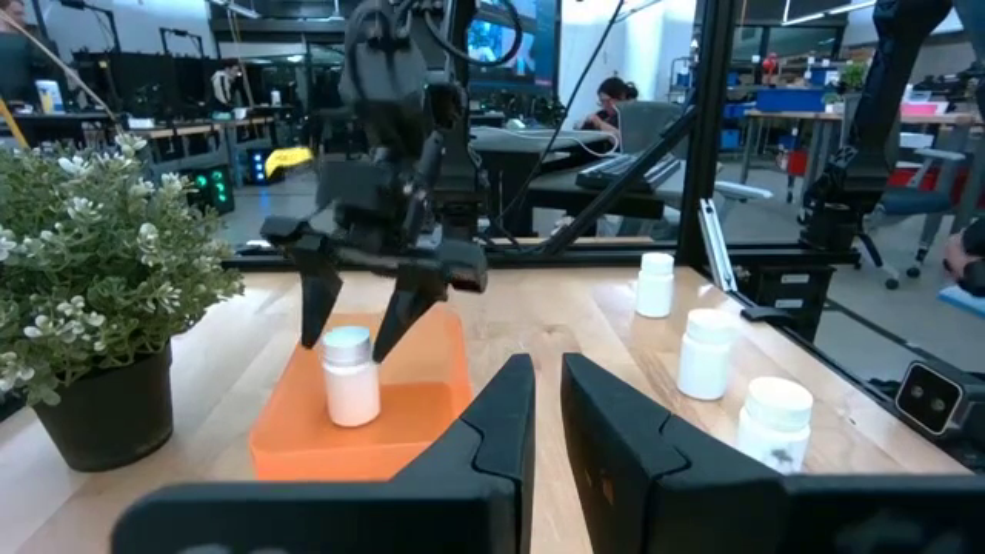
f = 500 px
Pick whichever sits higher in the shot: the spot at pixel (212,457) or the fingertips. The fingertips.
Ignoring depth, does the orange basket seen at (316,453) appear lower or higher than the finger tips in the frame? Lower.
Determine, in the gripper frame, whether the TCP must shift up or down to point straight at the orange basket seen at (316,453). down
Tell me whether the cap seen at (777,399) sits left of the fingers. No.
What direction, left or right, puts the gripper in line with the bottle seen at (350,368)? left
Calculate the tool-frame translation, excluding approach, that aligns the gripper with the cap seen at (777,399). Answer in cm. right 16.5, down 12.0
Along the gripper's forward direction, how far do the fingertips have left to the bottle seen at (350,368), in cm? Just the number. 23.4
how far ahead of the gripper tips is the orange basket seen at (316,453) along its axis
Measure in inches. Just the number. 5.1
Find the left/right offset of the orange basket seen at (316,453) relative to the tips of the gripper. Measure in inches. left 4.4
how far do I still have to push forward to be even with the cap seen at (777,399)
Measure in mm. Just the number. 170
